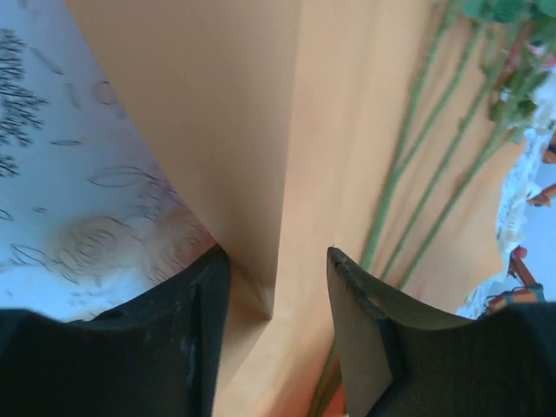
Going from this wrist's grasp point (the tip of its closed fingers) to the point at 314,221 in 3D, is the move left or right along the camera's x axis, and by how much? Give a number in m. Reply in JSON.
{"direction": "right", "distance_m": 0.025}

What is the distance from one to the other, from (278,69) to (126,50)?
7.4 cm

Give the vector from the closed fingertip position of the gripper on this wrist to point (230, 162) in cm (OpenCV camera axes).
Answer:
(-2.1, -4.0, 0.5)

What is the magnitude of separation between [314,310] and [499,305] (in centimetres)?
67.9

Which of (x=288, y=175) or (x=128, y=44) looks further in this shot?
(x=288, y=175)

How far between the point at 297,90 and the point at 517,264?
77.8 cm

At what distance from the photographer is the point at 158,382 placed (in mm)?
64

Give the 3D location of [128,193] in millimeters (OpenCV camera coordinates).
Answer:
(-61, -7, 142)

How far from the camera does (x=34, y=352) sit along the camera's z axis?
1.43 inches

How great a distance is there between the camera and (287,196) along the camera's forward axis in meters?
0.206

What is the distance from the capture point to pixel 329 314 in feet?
0.924

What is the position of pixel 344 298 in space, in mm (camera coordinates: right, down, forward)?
(22, 28, 106)

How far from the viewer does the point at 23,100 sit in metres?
0.110

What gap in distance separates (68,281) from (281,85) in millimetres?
132

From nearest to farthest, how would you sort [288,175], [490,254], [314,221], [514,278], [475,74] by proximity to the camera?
1. [288,175]
2. [314,221]
3. [475,74]
4. [490,254]
5. [514,278]

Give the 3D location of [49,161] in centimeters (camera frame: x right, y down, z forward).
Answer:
(-8.0, -1.7, 12.0)

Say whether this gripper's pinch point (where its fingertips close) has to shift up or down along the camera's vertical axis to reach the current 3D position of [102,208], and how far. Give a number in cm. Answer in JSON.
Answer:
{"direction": "up", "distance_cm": 1.9}

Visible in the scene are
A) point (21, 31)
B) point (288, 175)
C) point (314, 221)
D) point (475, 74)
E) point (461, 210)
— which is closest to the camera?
point (21, 31)

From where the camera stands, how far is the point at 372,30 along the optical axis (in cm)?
21.6

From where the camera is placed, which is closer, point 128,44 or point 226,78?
point 128,44

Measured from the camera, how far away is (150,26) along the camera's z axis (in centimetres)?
12.5

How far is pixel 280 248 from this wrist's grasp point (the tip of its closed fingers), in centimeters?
6.5

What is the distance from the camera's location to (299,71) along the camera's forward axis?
0.184m

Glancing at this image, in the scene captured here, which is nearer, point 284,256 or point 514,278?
point 284,256

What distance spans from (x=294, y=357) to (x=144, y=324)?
0.742 ft

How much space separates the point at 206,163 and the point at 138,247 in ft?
0.158

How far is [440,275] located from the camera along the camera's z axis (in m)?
0.449
